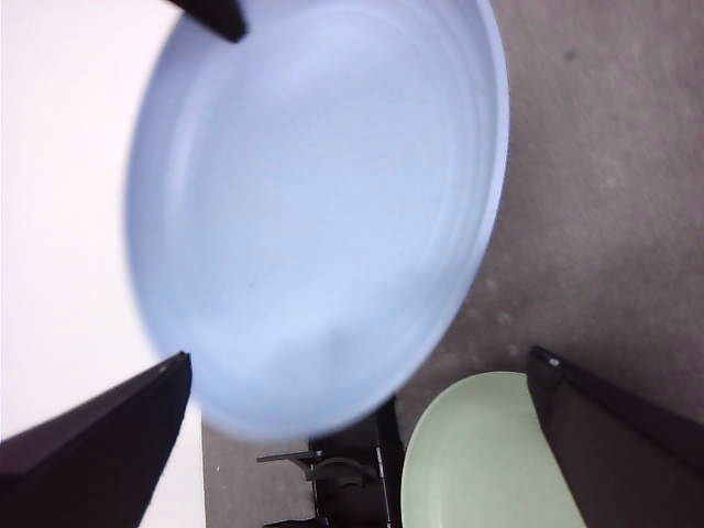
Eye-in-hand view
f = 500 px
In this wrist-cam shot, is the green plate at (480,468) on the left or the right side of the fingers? right
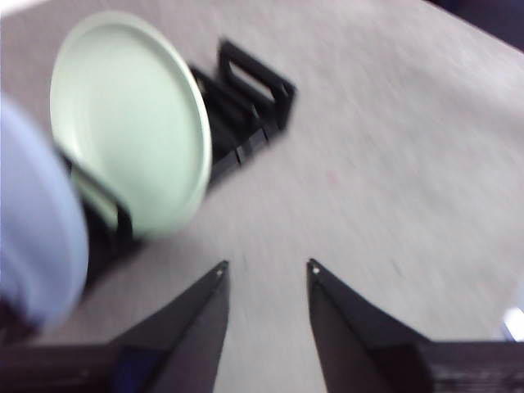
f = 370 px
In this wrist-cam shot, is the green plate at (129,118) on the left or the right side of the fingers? left
